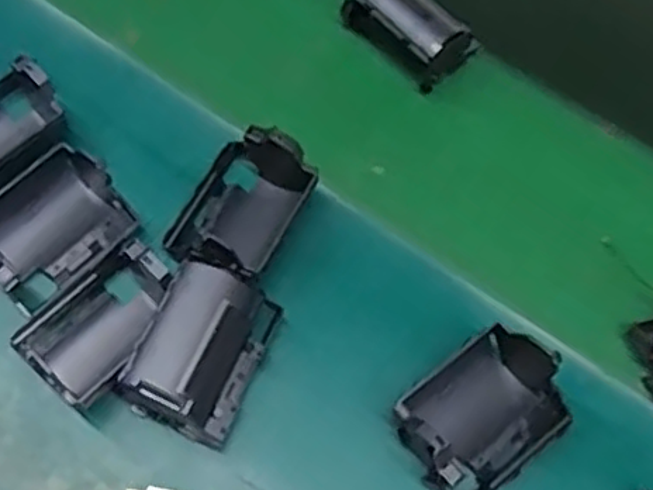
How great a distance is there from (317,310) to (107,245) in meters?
0.11

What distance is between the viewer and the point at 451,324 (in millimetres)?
394

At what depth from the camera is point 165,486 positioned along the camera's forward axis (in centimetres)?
36.0

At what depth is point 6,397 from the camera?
370mm

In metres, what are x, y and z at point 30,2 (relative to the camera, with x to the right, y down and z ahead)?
(-0.168, -0.138, 0.464)

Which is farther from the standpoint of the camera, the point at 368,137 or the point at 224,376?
the point at 368,137

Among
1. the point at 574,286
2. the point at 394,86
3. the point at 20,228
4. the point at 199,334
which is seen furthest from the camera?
the point at 394,86

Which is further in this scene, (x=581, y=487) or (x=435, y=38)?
(x=435, y=38)

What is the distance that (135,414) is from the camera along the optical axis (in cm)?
37.0

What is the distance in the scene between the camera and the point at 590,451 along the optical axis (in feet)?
1.24

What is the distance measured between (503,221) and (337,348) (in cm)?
12.9

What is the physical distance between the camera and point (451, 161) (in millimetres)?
474

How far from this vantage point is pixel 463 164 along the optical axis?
1.558 feet

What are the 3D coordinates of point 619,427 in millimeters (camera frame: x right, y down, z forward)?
(130, 81, 386)

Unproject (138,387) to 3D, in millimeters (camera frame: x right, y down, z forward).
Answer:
(-77, 58, 338)

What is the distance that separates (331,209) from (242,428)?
11.6 cm

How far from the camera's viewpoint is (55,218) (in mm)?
400

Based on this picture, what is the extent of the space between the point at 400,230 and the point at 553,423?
0.391ft

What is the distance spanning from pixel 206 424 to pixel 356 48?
25.6 centimetres

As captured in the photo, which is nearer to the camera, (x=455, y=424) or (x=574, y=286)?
(x=455, y=424)

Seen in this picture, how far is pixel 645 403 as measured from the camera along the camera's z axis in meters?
0.39

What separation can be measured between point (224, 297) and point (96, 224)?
0.09 metres

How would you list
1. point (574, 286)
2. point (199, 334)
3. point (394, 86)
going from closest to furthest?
point (199, 334), point (574, 286), point (394, 86)
